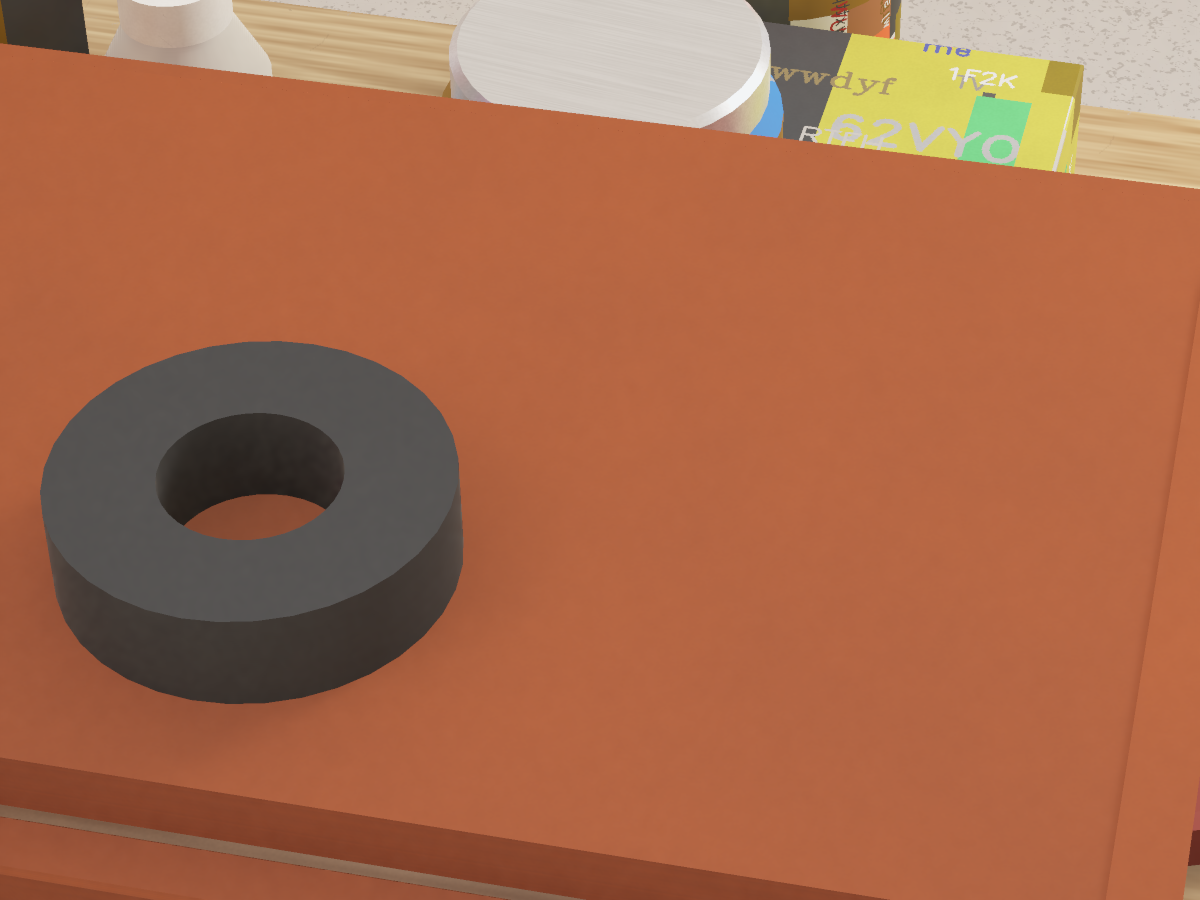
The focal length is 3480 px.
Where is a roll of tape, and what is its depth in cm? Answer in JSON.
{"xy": [262, 590], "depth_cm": 56.7}
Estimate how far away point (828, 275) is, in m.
0.655
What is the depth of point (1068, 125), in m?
0.917
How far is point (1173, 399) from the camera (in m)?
0.627
